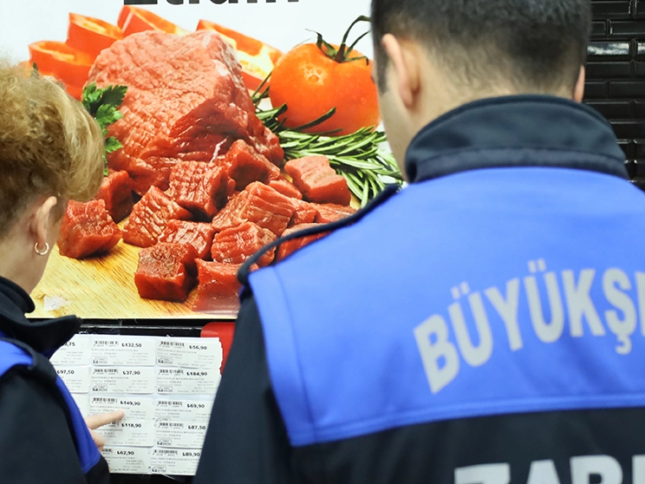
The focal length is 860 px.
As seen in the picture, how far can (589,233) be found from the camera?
80cm

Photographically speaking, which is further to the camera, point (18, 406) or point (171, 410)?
point (171, 410)

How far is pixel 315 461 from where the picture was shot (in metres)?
0.77

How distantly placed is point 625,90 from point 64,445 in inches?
125

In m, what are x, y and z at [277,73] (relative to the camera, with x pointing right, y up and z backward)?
(-0.11, 0.41, -2.10)

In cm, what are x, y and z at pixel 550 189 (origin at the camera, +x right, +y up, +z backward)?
(22, 5, -82)

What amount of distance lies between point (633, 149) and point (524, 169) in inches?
124

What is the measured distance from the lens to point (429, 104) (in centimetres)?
90

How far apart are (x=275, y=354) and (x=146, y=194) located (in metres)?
1.46

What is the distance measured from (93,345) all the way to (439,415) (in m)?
1.57

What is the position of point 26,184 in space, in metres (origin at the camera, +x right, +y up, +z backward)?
(-0.48, 0.09, -1.40)

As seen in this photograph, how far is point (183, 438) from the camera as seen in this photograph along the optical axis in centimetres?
214

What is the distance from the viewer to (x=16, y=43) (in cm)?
212

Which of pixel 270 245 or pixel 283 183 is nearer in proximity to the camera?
pixel 270 245

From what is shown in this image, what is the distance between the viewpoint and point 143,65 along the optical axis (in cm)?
213

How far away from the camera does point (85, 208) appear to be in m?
2.12

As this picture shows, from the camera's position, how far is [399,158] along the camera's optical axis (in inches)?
38.6

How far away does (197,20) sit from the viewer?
212 centimetres

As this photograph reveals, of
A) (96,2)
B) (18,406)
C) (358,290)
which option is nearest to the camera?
(358,290)

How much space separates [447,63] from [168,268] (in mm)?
1344

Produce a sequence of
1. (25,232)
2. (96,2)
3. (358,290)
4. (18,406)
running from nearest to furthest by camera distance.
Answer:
(358,290) → (18,406) → (25,232) → (96,2)

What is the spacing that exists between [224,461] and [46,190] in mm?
786
